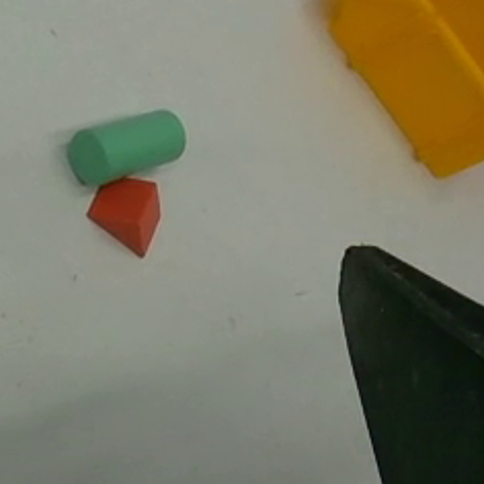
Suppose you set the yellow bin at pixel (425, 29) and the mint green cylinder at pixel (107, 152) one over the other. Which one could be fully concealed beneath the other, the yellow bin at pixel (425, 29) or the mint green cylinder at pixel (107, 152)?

the mint green cylinder

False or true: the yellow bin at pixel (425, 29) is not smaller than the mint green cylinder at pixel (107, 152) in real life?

true

